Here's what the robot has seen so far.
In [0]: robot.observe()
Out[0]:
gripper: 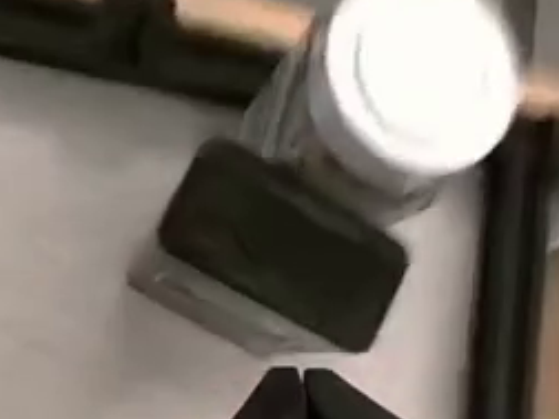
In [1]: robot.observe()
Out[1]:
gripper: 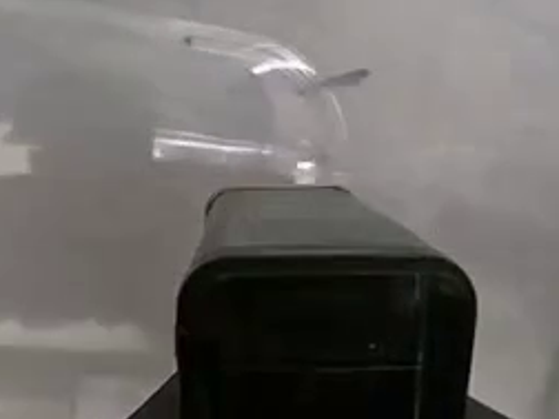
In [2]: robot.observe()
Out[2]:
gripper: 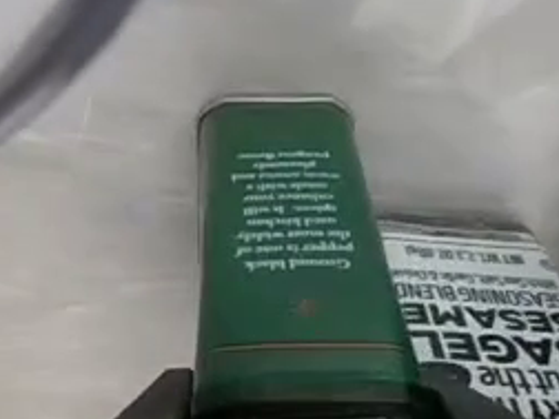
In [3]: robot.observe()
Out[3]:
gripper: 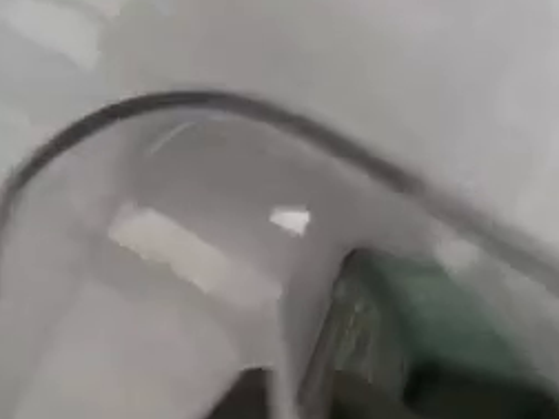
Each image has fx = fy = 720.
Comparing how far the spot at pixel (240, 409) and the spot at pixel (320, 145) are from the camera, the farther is the spot at pixel (320, 145).
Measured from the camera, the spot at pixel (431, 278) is 0.206 metres away.
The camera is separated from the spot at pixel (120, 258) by 0.207 metres.
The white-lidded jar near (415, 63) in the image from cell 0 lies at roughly 0.164 metres from the camera.
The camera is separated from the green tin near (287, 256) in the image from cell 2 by 0.109 metres.
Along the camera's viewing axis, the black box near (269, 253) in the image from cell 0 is 0.174 metres out.
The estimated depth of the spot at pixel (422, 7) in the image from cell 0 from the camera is 0.167 metres.
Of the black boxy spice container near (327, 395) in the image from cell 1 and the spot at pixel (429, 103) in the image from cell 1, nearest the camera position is the black boxy spice container near (327, 395) in the image from cell 1.
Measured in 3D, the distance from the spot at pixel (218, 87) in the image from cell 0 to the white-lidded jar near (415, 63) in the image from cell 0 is 0.101 metres.
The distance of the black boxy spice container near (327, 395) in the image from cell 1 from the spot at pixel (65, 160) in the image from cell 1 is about 0.115 metres.
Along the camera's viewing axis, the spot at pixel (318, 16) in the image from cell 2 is 0.149 metres out.
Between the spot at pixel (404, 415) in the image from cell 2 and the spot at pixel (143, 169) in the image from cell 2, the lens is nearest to the spot at pixel (404, 415) in the image from cell 2.
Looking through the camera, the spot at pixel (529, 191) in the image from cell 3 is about 0.211 metres away.
